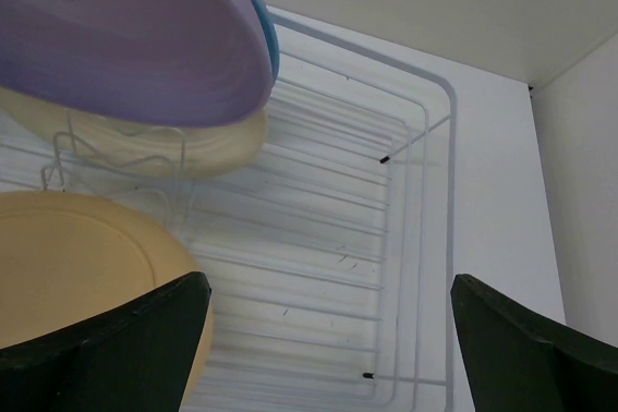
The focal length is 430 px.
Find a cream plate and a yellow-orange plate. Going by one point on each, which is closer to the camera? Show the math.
Cream plate: pixel (205, 144), depth ~ 35.1 cm
Yellow-orange plate: pixel (74, 264), depth ~ 25.2 cm
Compare the depths: 25.2 < 35.1
Answer: yellow-orange plate
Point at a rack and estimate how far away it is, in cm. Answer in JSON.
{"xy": [423, 242], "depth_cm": 47.0}
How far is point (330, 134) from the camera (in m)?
0.473
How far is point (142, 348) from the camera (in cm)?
10.5
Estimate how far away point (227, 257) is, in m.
0.392
